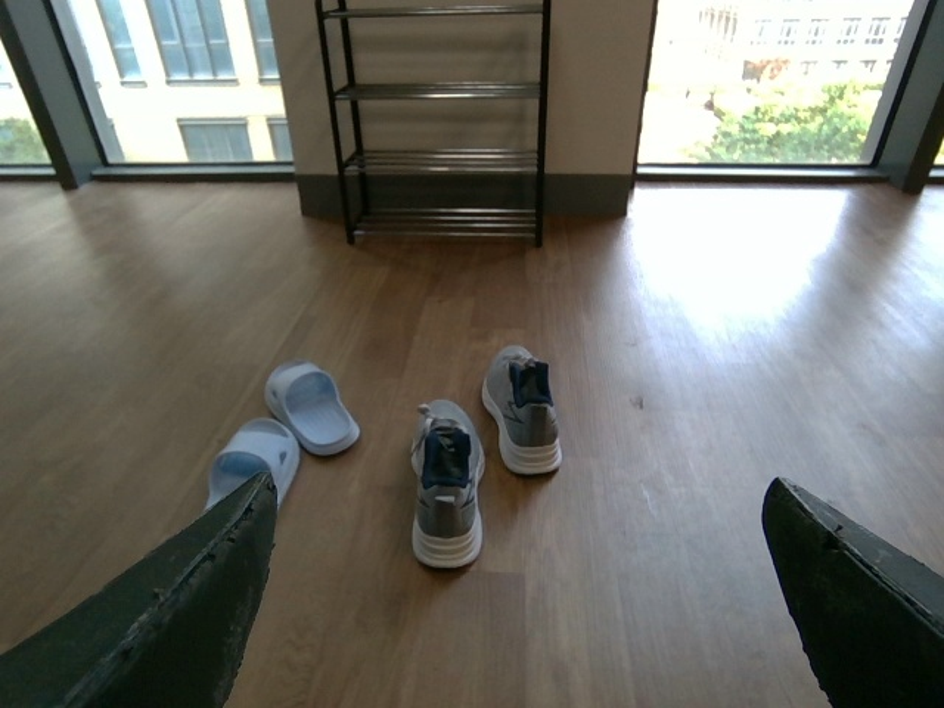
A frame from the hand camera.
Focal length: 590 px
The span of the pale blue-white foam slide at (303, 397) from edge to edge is 0.09 meters.
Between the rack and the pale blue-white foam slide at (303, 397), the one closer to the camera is the pale blue-white foam slide.
